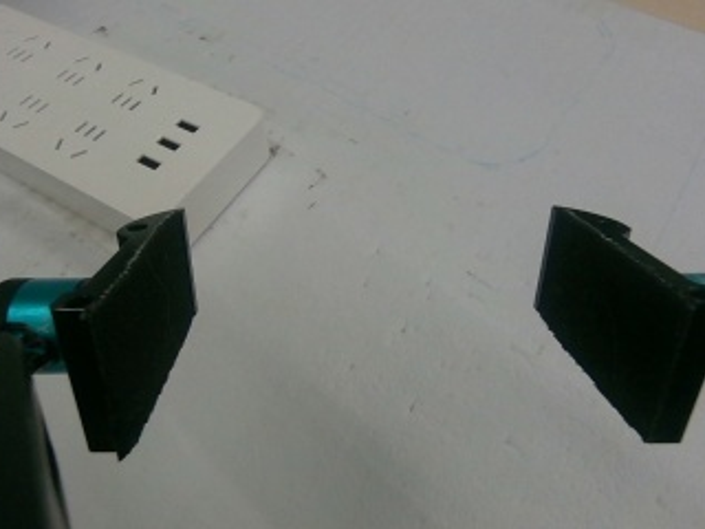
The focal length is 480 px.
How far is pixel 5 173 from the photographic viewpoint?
24.9 centimetres

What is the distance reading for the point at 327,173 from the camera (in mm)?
256

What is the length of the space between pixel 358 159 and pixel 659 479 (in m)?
0.192

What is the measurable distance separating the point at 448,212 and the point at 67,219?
0.193 m

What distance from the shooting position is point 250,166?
0.243m

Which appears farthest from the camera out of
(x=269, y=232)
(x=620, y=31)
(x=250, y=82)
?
(x=620, y=31)

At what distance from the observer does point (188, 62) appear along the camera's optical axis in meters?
0.308

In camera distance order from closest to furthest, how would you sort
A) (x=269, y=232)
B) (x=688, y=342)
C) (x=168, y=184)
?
(x=688, y=342), (x=168, y=184), (x=269, y=232)

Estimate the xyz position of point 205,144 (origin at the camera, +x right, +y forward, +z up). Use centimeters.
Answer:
(-7.0, 22.4, 5.7)

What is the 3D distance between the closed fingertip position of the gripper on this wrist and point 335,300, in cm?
10.2

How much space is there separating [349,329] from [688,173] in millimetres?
200

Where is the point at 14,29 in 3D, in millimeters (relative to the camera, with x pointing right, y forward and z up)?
(-205, 277, 142)

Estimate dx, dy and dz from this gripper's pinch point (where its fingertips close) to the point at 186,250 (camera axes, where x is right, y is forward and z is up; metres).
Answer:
(-0.043, 0.000, 0.010)

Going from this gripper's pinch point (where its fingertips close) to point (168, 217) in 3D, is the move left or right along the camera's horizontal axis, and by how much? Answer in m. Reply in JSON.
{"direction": "left", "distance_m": 0.042}

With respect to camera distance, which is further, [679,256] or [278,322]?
[679,256]

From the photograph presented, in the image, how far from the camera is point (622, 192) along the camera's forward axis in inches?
9.90

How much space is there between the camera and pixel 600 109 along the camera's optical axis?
28.6 centimetres

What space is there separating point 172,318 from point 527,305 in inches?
6.44

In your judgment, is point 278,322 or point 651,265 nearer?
point 651,265

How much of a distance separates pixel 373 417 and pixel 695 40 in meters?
0.328

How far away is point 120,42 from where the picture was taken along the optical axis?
0.320 meters

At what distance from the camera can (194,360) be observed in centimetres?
19.7

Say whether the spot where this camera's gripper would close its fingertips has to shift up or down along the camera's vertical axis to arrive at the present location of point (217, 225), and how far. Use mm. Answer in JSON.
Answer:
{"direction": "up", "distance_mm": 26}

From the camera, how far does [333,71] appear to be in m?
0.303

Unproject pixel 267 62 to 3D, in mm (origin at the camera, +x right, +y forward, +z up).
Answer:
(-56, 308, 131)

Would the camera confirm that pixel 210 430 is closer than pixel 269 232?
Yes

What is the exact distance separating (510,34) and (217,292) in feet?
0.858
